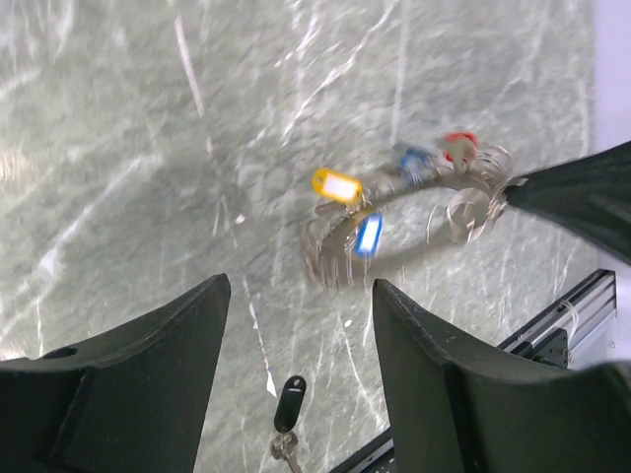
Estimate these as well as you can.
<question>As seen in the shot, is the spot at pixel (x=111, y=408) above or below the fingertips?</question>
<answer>below</answer>
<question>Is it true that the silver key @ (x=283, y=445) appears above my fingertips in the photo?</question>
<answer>no</answer>
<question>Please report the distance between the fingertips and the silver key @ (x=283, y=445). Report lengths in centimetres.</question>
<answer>24.0 cm</answer>
